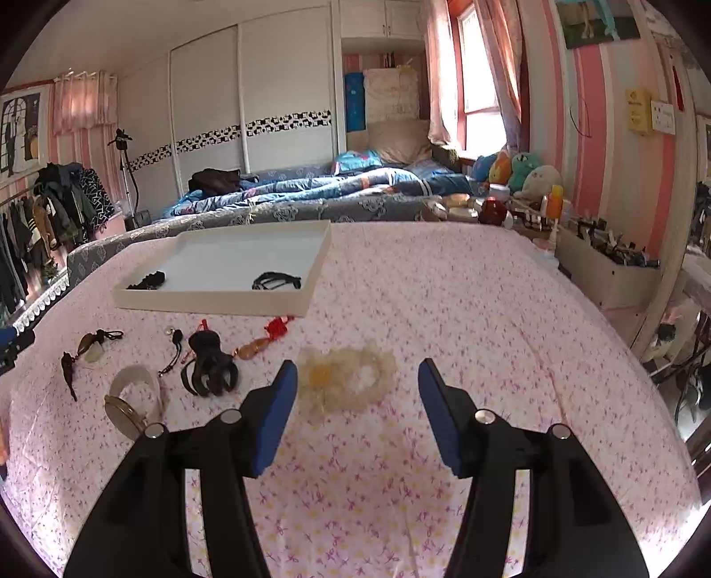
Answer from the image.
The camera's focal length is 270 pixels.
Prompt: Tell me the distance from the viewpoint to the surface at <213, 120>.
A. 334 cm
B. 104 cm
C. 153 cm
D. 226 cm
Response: D.

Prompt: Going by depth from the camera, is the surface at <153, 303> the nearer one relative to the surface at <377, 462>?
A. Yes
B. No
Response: B.

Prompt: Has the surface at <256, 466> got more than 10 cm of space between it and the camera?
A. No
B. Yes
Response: A.

